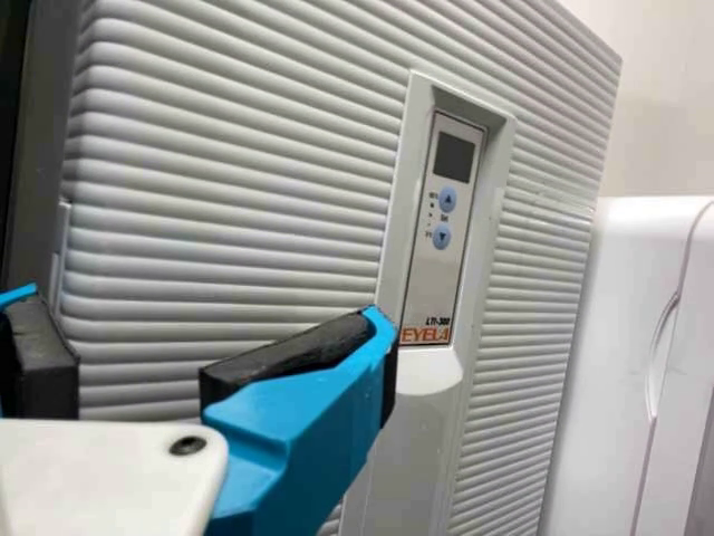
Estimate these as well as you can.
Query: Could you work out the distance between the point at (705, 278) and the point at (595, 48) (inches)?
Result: They're about 6.0 inches apart.
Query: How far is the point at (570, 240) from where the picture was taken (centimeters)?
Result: The depth is 32.5 centimeters.
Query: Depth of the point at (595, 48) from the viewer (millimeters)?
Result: 305 millimeters or so.
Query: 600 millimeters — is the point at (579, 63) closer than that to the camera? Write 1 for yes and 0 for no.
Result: 1
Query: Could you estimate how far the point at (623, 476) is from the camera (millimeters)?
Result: Roughly 325 millimeters from the viewpoint.
